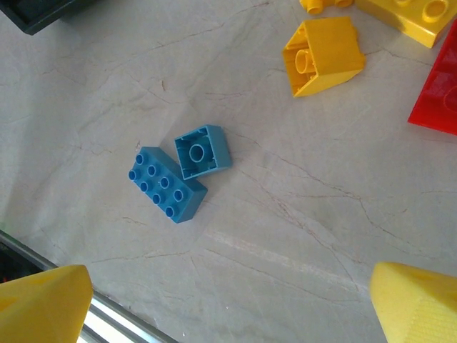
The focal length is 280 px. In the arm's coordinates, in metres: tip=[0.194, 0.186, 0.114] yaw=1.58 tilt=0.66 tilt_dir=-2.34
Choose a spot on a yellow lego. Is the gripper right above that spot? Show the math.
Yellow lego: at (323, 56)
Where the gripper would land: (307, 223)
Error right in the image ≈ 0.018 m
Error up in the image ≈ 0.095 m
Image right, in the arm's axes = (cos(yaw), sin(yaw)) = (cos(1.58), sin(1.58)) = (-0.009, 1.000)
Image up, in the arm's axes = (-sin(yaw), cos(yaw)) = (-1.000, -0.009)
Move = error right * image right + error up * image up = 0.018 * (-0.009, 1.000) + 0.095 * (-1.000, -0.009) = (-0.095, 0.017) m
Target = tip + move = (0.194, 0.186) + (-0.095, 0.017) = (0.099, 0.203) m
Length of the move = sqrt((-0.095)^2 + 0.017^2) = 0.097 m
Lined up (within 0.02 m)? 0.097 >= 0.02, so no
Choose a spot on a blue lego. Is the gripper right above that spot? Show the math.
Blue lego: at (154, 173)
Where the gripper would land: (307, 223)
Error right in the image ≈ -0.114 m
Error up in the image ≈ 0.034 m
Image right, in the arm's axes = (cos(yaw), sin(yaw)) = (cos(1.58), sin(1.58)) = (-0.009, 1.000)
Image up, in the arm's axes = (-sin(yaw), cos(yaw)) = (-1.000, -0.009)
Move = error right * image right + error up * image up = -0.114 * (-0.009, 1.000) + 0.034 * (-1.000, -0.009) = (-0.033, -0.114) m
Target = tip + move = (0.194, 0.186) + (-0.033, -0.114) = (0.161, 0.072) m
Length of the move = sqrt((-0.033)^2 + (-0.114)^2) = 0.119 m
Lined up (within 0.02 m)? 0.119 >= 0.02, so no
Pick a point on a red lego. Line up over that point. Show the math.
Red lego: at (435, 108)
Where the gripper would land: (307, 223)
Error right in the image ≈ 0.067 m
Error up in the image ≈ 0.062 m
Image right, in the arm's axes = (cos(yaw), sin(yaw)) = (cos(1.58), sin(1.58)) = (-0.009, 1.000)
Image up, in the arm's axes = (-sin(yaw), cos(yaw)) = (-1.000, -0.009)
Move = error right * image right + error up * image up = 0.067 * (-0.009, 1.000) + 0.062 * (-1.000, -0.009) = (-0.063, 0.066) m
Target = tip + move = (0.194, 0.186) + (-0.063, 0.066) = (0.131, 0.252) m
Length of the move = sqrt((-0.063)^2 + 0.066^2) = 0.091 m
Lined up before the move (within 0.02 m)? 0.091 >= 0.02, so no
